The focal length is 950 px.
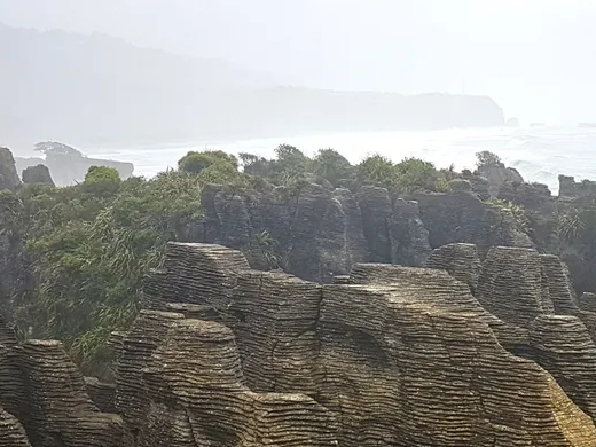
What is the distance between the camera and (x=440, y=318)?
39.1 ft

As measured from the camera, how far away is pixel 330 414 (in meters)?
10.5

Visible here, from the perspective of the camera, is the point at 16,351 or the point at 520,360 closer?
the point at 520,360

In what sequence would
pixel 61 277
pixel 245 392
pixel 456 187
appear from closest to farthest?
pixel 245 392
pixel 61 277
pixel 456 187

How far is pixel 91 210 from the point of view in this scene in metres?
37.8

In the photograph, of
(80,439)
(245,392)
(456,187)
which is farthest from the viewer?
(456,187)

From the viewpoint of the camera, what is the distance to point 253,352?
13.5m

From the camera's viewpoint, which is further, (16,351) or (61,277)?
(61,277)

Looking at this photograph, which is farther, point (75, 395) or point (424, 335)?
point (75, 395)

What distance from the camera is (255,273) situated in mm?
14539

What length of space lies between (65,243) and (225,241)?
5.43 meters

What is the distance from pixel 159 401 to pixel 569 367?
5359 mm

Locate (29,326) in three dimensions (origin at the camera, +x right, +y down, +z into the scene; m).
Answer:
(-8.14, 3.23, 31.29)

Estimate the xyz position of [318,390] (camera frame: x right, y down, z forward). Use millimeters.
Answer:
(270, 2189, 12537)

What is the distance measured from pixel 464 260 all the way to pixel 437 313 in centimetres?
534

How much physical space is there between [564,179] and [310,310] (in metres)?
31.0

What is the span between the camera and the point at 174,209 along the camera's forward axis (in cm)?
3453

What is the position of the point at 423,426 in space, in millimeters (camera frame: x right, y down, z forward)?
(1527, 2498, 11512)

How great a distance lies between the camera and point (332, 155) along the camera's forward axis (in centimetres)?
4905

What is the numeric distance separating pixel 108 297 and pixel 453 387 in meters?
20.3

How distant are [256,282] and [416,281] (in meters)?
2.35

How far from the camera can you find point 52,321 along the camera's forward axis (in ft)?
101

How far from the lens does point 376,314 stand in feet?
40.9
